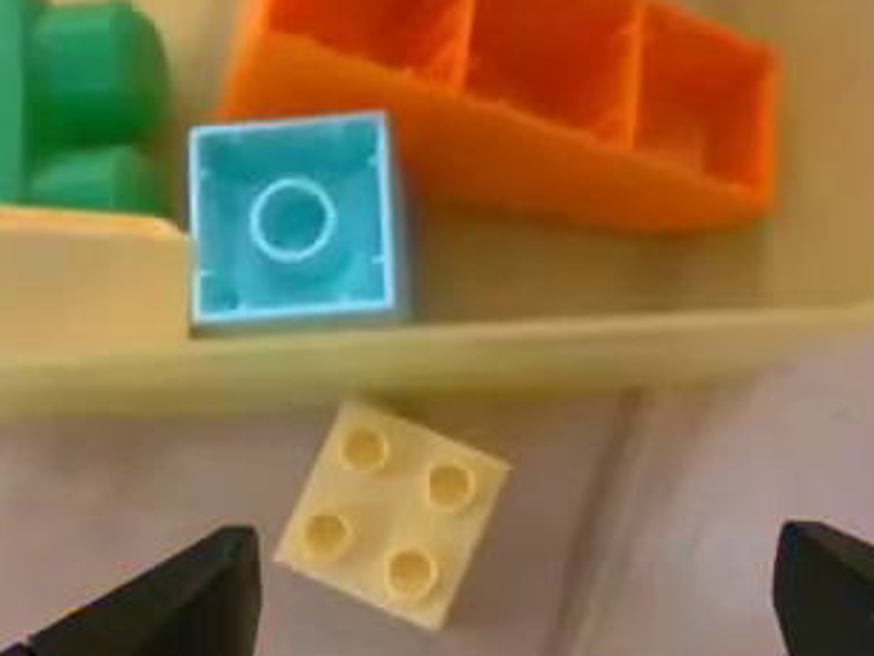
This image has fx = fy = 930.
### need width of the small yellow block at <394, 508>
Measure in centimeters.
3.1 centimetres

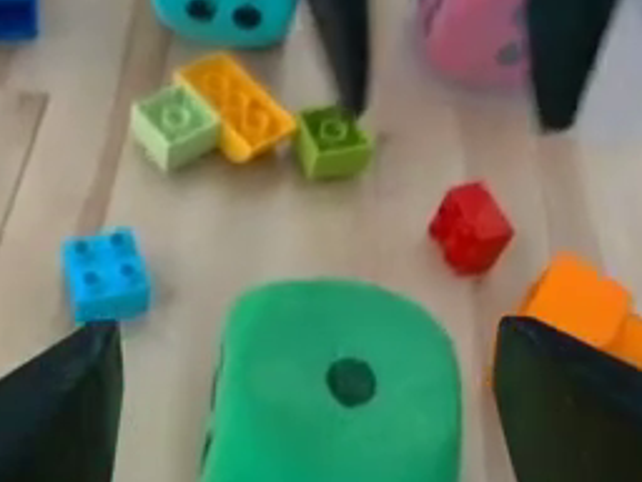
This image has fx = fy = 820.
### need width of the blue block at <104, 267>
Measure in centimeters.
3.2 centimetres

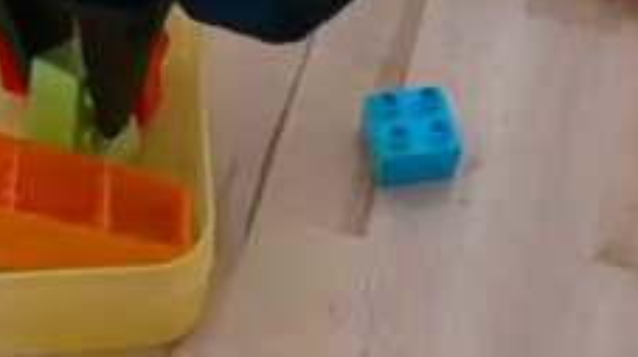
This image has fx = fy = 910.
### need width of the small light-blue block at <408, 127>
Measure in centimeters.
3.5 centimetres

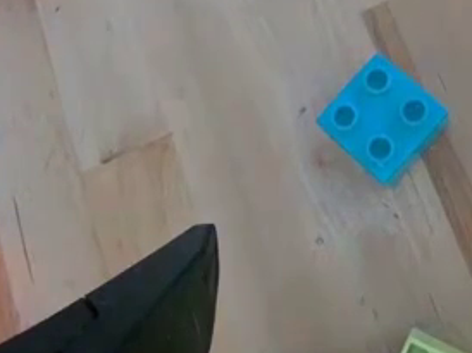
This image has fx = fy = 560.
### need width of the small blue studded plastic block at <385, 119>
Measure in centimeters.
3.3 centimetres

